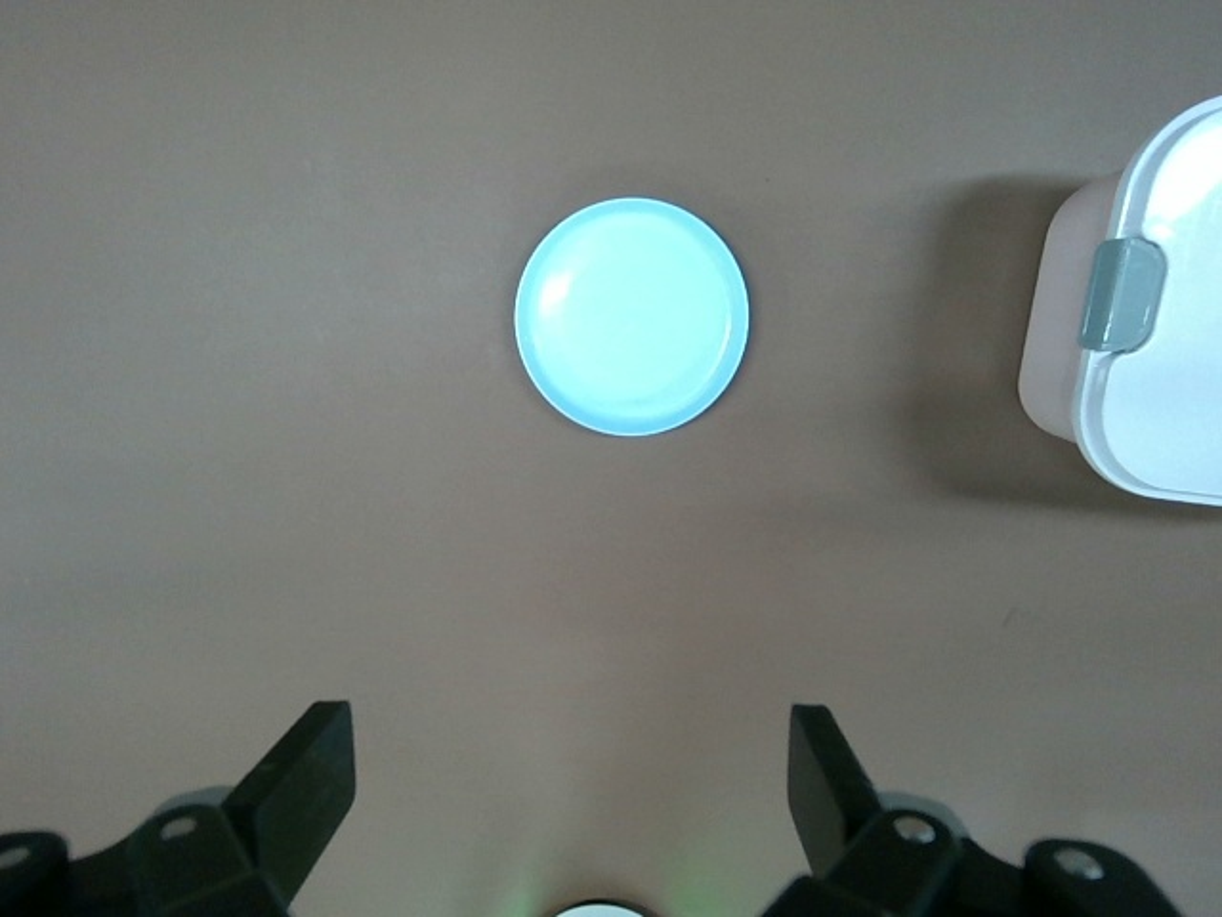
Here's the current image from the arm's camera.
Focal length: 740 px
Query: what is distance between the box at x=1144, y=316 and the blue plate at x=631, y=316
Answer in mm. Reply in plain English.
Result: 344 mm
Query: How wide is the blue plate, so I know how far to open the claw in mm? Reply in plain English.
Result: Maybe 187 mm.
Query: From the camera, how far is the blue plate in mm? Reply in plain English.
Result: About 597 mm from the camera.
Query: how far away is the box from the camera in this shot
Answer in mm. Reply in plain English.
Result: Somewhere near 437 mm.
